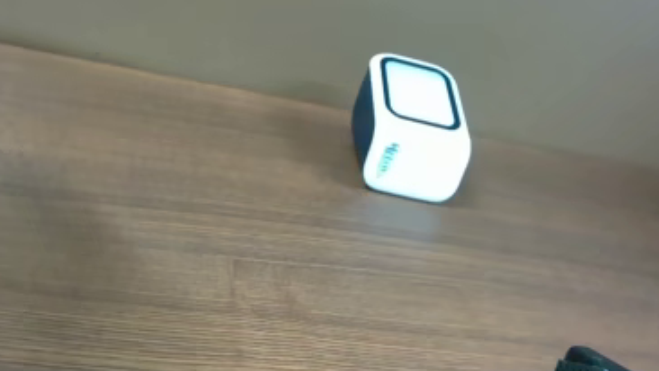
distance pixel column 247, row 141 to pixel column 137, row 193 (millimeters):
141
pixel column 643, row 366 depth (millimeters):
433
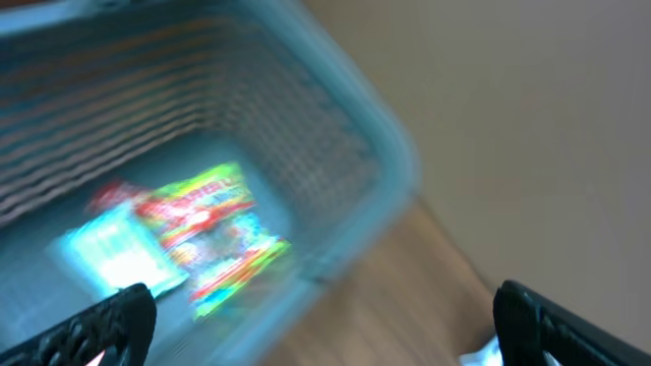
distance pixel column 131, row 58 to pixel column 81, row 331 (millimeters):
335
pixel column 307, row 210 depth (millimeters):
482
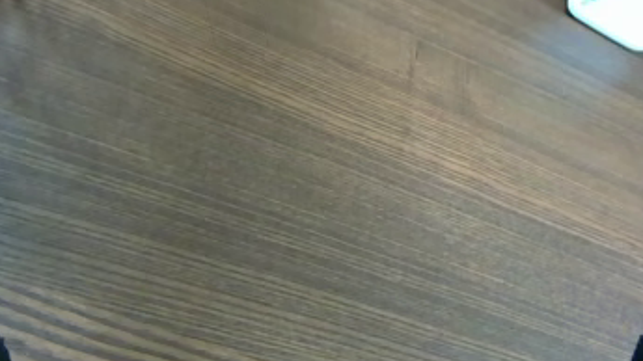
distance pixel column 375, row 175 to pixel column 509, row 276 (millimeters):
81
pixel column 435, row 77 depth (millimeters):
355
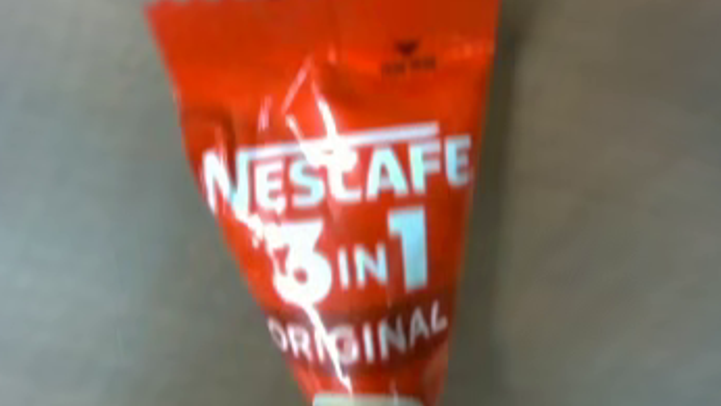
distance pixel column 505, row 21 to pixel column 117, row 292 (millimeters):
64
pixel column 117, row 292 depth (millimeters):
96
